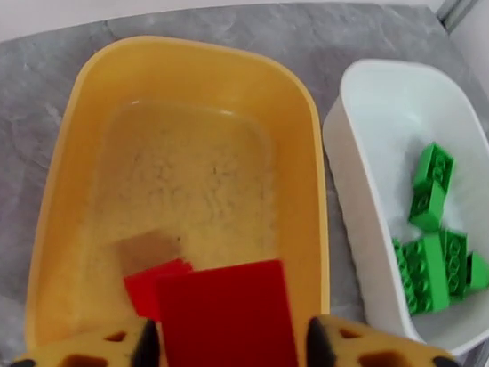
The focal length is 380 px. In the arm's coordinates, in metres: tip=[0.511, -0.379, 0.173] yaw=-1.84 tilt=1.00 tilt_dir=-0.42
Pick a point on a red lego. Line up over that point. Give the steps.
Red lego: at (227, 331)
Where the gripper would land: (243, 331)
Offset right in the picture: about -0.009 m
Offset up in the picture: about 0.000 m
Picture right, in the arm's axes = (cos(yaw), sin(yaw)) = (cos(-1.84), sin(-1.84)) = (-0.266, -0.964)
Picture up, in the arm's axes = (-sin(yaw), cos(yaw)) = (0.964, -0.266)
Move = offset right * picture right + offset up * picture up = -0.009 * (-0.266, -0.964) + 0.000 * (0.964, -0.266) = (0.002, 0.009) m
Goal = tip + move = (0.511, -0.379) + (0.002, 0.009) = (0.513, -0.370) m
Length of the move = sqrt(0.002^2 + 0.009^2) = 0.009 m
Lined up to begin with (within 0.02 m)? 0.009 < 0.02, so yes
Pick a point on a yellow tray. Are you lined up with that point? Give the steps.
Yellow tray: at (68, 135)
Where the gripper would land: (243, 331)
Offset right in the picture: about -0.080 m
Offset up in the picture: about 0.105 m
Picture right, in the arm's axes = (cos(yaw), sin(yaw)) = (cos(-1.84), sin(-1.84)) = (-0.266, -0.964)
Picture up, in the arm's axes = (-sin(yaw), cos(yaw)) = (0.964, -0.266)
Move = offset right * picture right + offset up * picture up = -0.080 * (-0.266, -0.964) + 0.105 * (0.964, -0.266) = (0.122, 0.049) m
Goal = tip + move = (0.511, -0.379) + (0.122, 0.049) = (0.633, -0.330) m
Length of the move = sqrt(0.122^2 + 0.049^2) = 0.131 m
Lined up (within 0.02 m)? 0.131 >= 0.02, so no
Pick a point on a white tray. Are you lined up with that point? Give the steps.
White tray: at (369, 92)
Where the gripper would land: (243, 331)
Offset right in the picture: about 0.153 m
Offset up in the picture: about 0.200 m
Picture right, in the arm's axes = (cos(yaw), sin(yaw)) = (cos(-1.84), sin(-1.84)) = (-0.266, -0.964)
Picture up, in the arm's axes = (-sin(yaw), cos(yaw)) = (0.964, -0.266)
Move = offset right * picture right + offset up * picture up = 0.153 * (-0.266, -0.964) + 0.200 * (0.964, -0.266) = (0.152, -0.201) m
Goal = tip + move = (0.511, -0.379) + (0.152, -0.201) = (0.663, -0.580) m
Length of the move = sqrt(0.152^2 + (-0.201)^2) = 0.252 m
Lined up (within 0.02 m)? 0.252 >= 0.02, so no
